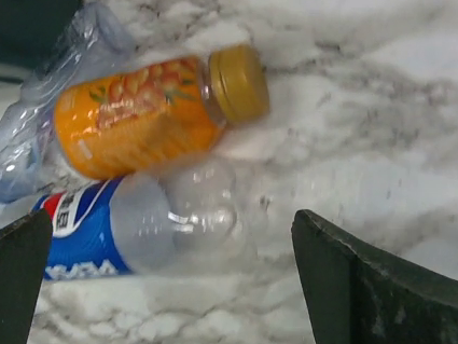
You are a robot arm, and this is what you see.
Is it a mistake to try to cover the orange bottle at (x=122, y=124) with a cloth cut exactly to the outline of the gold cap at (x=237, y=76)?

yes

Looking from the camera, on which side of the orange bottle at (x=122, y=124) would you fail to find the gold cap at (x=237, y=76), right or left?

left

If you resized a life-size image of the gold cap at (x=237, y=76) to match the actual dimensions of the orange bottle at (x=122, y=124), would you be shrinking it?

no

If the picture were rotated 90 degrees to the right, would the gold cap at (x=237, y=76) sit above or below the orange bottle at (x=122, y=124)?

below

